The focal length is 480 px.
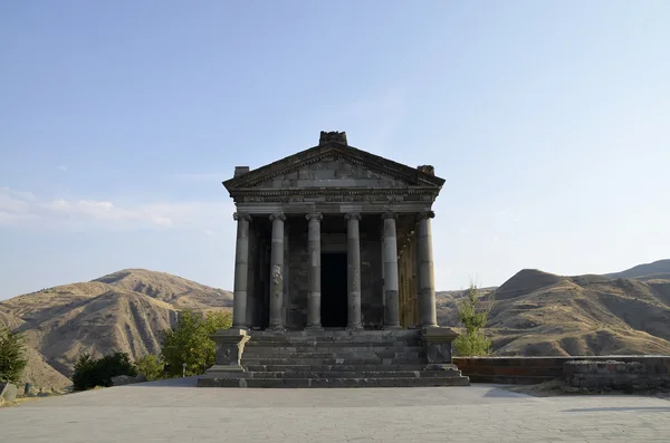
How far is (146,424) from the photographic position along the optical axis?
8891mm

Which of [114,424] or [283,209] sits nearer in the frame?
[114,424]

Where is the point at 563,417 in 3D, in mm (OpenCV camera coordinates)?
(4232, 3643, 8977)

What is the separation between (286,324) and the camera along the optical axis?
26.1m

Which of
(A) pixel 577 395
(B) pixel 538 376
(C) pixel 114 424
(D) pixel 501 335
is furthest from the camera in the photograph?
(D) pixel 501 335

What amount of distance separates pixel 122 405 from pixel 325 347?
31.7ft

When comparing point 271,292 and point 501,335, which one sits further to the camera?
point 501,335

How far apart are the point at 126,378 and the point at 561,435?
18967mm

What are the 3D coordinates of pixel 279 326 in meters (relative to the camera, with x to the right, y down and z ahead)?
(-2.49, 4.74, 21.86)

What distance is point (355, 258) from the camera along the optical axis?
22594 mm

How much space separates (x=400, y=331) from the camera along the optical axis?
2111 centimetres

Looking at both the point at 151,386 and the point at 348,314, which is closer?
the point at 151,386

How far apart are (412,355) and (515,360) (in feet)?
13.4

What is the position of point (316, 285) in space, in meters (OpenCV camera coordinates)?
(-0.85, 2.92, 22.23)

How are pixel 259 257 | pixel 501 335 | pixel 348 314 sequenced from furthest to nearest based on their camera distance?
pixel 501 335
pixel 259 257
pixel 348 314

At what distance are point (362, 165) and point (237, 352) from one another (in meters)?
10.5

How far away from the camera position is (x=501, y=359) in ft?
57.9

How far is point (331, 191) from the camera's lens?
23.1 m

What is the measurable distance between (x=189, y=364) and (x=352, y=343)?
27.9m

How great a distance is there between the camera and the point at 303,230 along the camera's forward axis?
90.7ft

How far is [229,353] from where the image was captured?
1914cm

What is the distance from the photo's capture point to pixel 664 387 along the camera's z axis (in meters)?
13.4

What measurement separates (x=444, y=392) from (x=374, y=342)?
5.81 m
